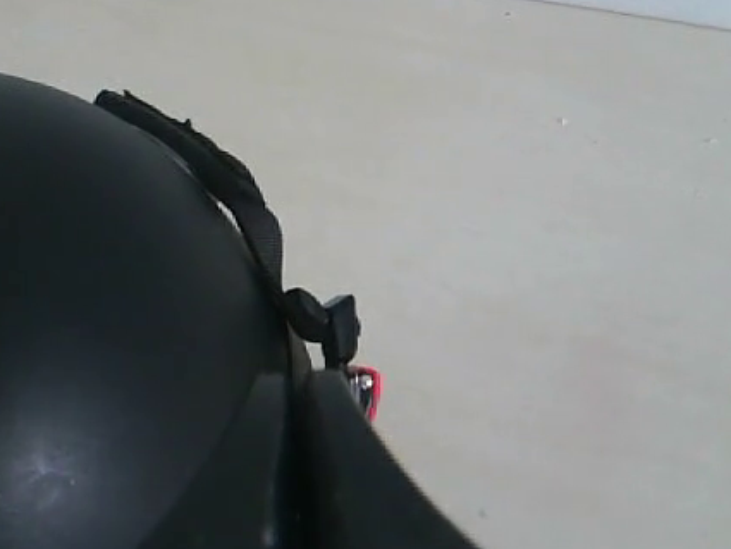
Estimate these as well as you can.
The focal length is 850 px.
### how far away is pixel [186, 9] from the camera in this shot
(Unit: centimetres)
69.2 cm.

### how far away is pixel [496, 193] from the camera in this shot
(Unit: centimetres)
58.8 cm.

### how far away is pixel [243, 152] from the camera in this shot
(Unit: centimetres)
63.2 cm.

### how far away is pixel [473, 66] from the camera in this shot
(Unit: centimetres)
62.8 cm.

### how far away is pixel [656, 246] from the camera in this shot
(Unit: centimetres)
55.7 cm.

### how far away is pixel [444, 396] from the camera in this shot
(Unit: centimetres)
54.2 cm.

